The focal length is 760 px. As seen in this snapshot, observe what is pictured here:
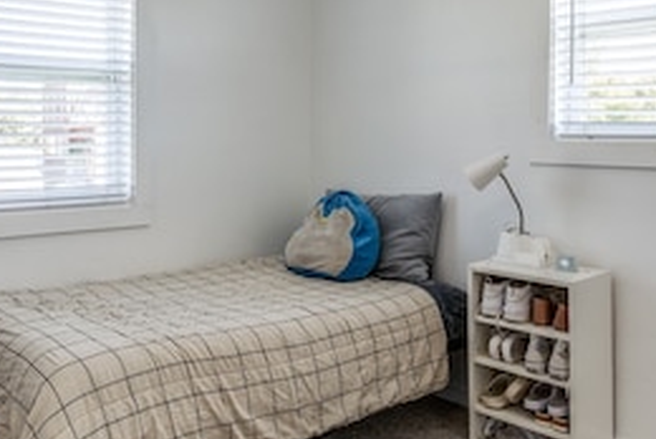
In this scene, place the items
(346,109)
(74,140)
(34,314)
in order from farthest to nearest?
(346,109) → (74,140) → (34,314)

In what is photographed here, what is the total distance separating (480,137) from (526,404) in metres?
1.09

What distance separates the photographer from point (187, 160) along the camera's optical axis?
3647 mm

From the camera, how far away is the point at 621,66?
3.02 m

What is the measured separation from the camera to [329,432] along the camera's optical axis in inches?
115

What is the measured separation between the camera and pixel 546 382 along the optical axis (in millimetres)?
3023

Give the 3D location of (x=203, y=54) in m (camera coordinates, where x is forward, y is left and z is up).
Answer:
(3.65, 0.62, 0.82)

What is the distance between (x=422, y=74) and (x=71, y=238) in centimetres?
177

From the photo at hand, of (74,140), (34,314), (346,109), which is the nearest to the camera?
(34,314)

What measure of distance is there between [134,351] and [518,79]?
196cm

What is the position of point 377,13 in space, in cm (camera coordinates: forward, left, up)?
(381, -23, 103)

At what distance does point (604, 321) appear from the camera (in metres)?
3.08

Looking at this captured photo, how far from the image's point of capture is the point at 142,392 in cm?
223

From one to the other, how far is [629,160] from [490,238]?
0.68 meters

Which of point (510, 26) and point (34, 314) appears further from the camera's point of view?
point (510, 26)

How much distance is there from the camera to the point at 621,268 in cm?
309

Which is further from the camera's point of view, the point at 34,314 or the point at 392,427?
the point at 392,427

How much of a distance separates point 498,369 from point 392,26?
1640 millimetres

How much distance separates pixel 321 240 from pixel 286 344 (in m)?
0.87

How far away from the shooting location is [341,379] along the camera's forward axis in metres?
2.79

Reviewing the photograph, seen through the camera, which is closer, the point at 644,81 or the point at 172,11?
the point at 644,81

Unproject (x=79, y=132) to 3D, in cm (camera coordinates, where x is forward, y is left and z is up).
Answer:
(322, 109, 38)

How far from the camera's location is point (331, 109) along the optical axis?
13.4 feet
